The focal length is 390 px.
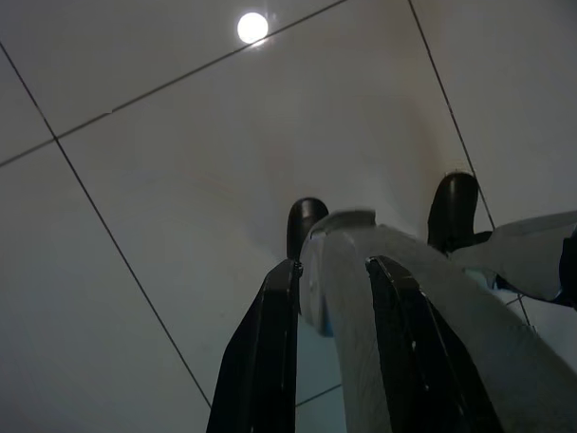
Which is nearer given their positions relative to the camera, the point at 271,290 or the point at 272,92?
the point at 271,290

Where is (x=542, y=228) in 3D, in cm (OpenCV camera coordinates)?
(27.0, 1.3, 40.4)

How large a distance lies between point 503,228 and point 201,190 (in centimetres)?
44.6

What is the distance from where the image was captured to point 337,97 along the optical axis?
634 millimetres

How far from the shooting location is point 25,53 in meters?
0.597

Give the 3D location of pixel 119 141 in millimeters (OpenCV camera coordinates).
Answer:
(-268, -118, 619)

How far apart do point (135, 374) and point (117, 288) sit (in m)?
0.159

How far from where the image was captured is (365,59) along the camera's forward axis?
2.081ft

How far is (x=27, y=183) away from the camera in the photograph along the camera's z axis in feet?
2.037

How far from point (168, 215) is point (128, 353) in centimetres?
25.6

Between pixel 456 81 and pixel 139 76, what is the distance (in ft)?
1.687

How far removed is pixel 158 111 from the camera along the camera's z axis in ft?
2.033

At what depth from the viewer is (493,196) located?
2.165 feet

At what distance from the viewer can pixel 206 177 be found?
25.08 inches

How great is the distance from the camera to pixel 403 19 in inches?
24.88

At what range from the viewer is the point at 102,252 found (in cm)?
64.6

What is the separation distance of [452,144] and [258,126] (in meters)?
0.330

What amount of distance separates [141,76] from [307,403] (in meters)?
0.620

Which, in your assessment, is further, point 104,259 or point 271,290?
point 104,259

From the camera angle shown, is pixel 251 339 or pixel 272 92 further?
pixel 272 92

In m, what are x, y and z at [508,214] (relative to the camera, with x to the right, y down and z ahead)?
(0.382, -0.004, 0.663)
